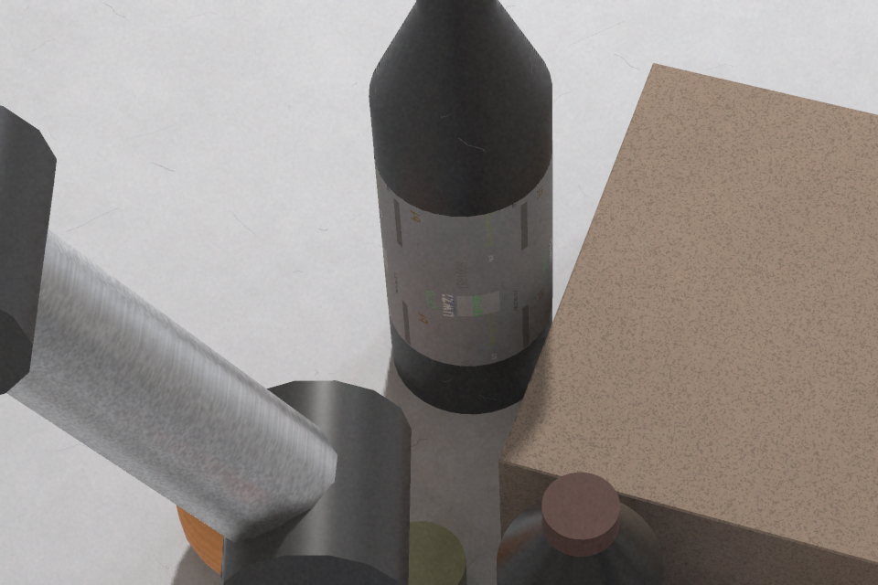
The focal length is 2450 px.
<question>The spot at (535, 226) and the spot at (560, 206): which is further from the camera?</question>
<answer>the spot at (560, 206)</answer>
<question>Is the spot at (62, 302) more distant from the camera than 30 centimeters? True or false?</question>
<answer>true</answer>
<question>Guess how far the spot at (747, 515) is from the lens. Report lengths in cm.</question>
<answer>100.8 centimeters</answer>
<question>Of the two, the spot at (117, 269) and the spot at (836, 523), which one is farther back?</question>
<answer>the spot at (117, 269)</answer>
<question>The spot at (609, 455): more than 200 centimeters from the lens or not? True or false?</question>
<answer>false</answer>
